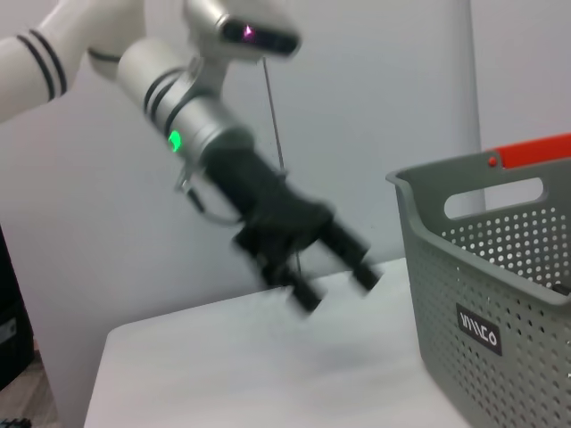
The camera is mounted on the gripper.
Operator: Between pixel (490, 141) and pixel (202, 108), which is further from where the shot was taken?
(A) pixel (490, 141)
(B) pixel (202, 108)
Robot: (A)
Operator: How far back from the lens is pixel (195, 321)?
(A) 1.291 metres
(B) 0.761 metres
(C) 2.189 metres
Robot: (B)
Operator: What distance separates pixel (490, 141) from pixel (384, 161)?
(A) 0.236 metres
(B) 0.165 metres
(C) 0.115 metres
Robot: (B)
